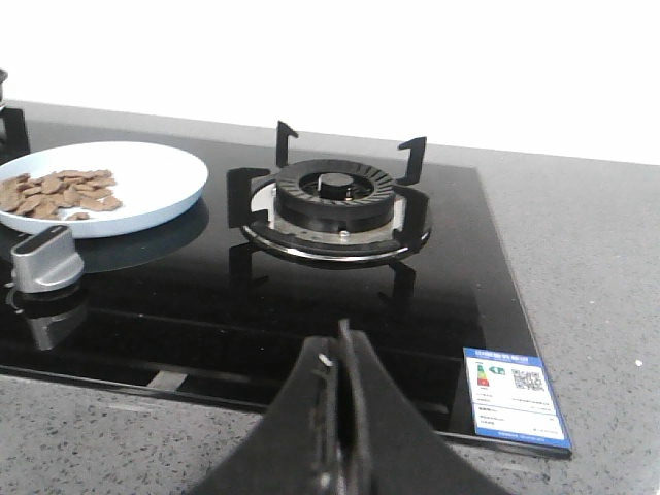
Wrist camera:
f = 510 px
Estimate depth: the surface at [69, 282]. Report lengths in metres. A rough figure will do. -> It's 0.33 m away.
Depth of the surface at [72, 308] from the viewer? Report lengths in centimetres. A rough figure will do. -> Roughly 32 cm.
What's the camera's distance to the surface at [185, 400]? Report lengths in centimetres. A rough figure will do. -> That's 27 cm.
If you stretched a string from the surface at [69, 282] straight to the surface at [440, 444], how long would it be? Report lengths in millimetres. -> roughly 316 mm
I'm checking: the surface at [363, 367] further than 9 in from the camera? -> no
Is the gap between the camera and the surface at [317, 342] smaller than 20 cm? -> yes
